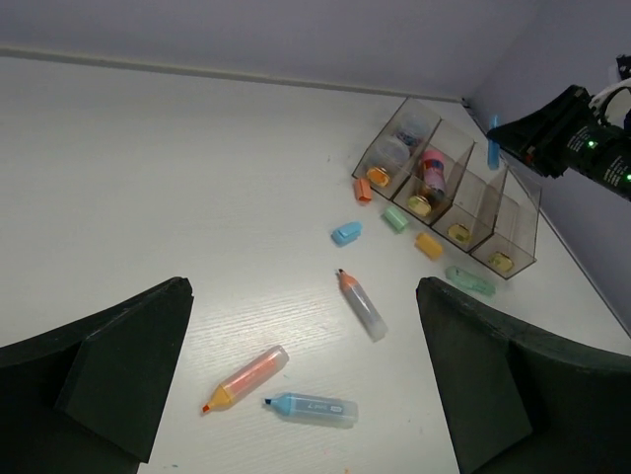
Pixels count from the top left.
Input: What is the depth value of the orange marker at pixel [259, 370]? [cm] No need to be exact. Answer in a sentence.
Output: Relative to the camera, the orange marker at pixel [259, 370] sits at a depth of 41 centimeters.
Input: Where is the orange marker at pixel [259, 370] left-right relative to the gripper fingers, and how far? [cm] No need to be exact. Answer in a sentence.
Output: The side-to-side move that centers the gripper on the orange marker at pixel [259, 370] is 6 centimeters left.
Input: Measured only along the gripper's pointing direction, how far away from the fingertips is the blue marker at pixel [318, 410]? [cm] No need to be exact. Answer in a sentence.
Output: Only counting the approach direction, the blue marker at pixel [318, 410] is forward of the fingertip plane by 4 centimeters.
